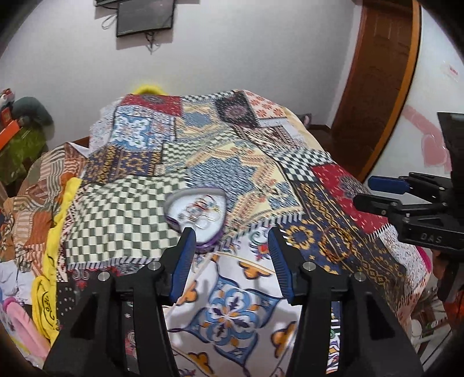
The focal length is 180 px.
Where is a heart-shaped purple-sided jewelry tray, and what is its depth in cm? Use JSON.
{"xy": [214, 237], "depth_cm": 22.8}
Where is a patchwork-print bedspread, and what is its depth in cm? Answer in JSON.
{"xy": [237, 170], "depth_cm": 33.7}
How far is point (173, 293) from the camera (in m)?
0.07
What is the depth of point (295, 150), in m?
0.43
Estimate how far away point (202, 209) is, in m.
0.26
